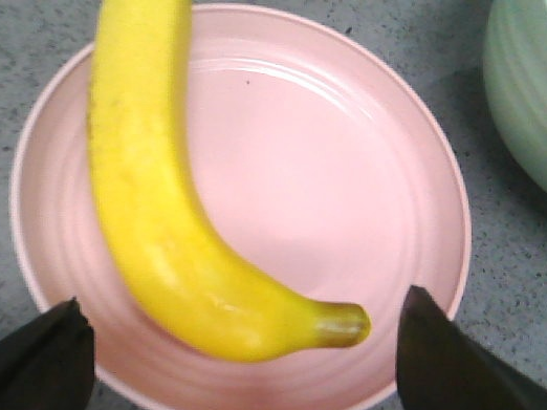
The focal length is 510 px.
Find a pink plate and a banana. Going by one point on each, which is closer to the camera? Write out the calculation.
Pink plate: pixel (364, 210), depth ≈ 24.9 cm
Banana: pixel (159, 200), depth ≈ 18.3 cm
Depths: 18.3 < 24.9
Closer to the camera: banana
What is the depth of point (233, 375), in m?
0.20
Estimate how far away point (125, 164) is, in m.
0.18
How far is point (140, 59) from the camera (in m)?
0.20
